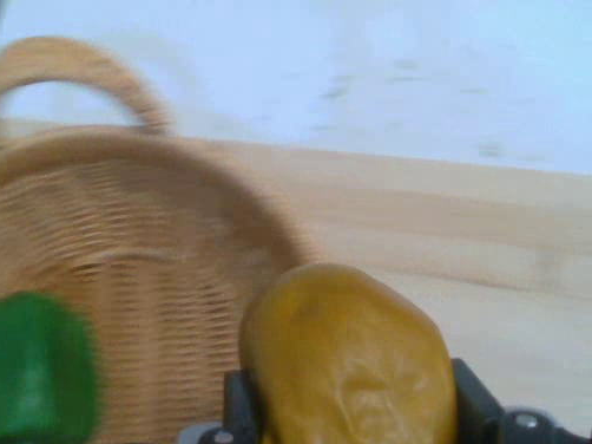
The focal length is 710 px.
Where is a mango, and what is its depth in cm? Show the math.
Pixel: (356, 391)
Edge pixels: (259, 395), (454, 383)
Apparent size = sqrt((454 - 259)^2 + (395 - 383)^2) = 195 px
True size ≈ 4.4 cm
Depth = focal length * true size / apparent size = 710 * 4.4 / 195 = 16.0 cm
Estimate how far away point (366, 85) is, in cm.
42.3
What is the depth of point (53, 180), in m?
0.391
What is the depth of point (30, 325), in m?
0.351
